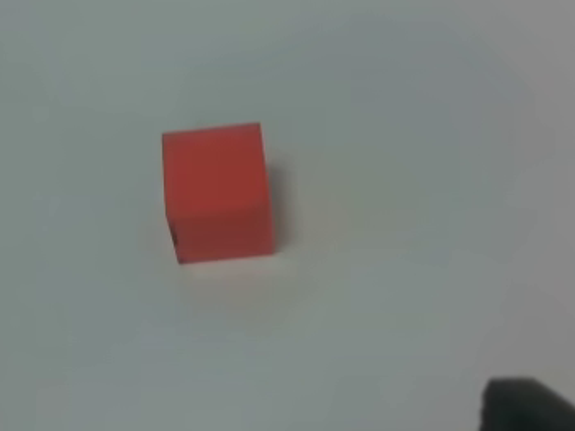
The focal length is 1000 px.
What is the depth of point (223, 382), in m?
0.359
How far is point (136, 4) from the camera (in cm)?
48.4
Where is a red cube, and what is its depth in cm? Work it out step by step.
Pixel: (217, 192)
Edges: (209, 127), (225, 259)
Size in pixels = sqrt((225 - 209)^2 + (259 - 127)^2) = 133 px
Actual size: about 5.1 cm
Distance from the camera = focal length * actual size / size in pixels = 1000 * 5.1 / 133 = 38.3 cm
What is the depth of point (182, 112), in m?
0.439
